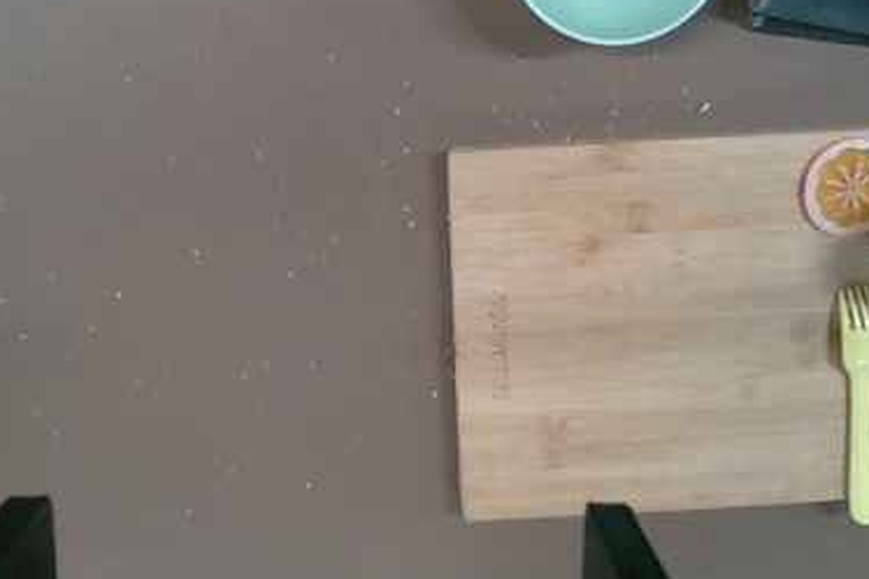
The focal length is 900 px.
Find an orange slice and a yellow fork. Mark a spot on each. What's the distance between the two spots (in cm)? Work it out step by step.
Orange slice: at (853, 182), depth ≈ 51.6 cm
Yellow fork: at (863, 345), depth ≈ 52.9 cm
Gap in the image plane ≈ 9.7 cm
Depth gap = 52.9 − 51.6 = 1.3 cm
Straight-line distance = √(gap in the image plane² + depth gap²) = √(9.7² + 1.3²) = 9.8 cm
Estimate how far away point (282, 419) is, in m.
0.568
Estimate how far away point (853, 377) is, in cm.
54.0
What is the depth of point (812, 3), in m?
0.491
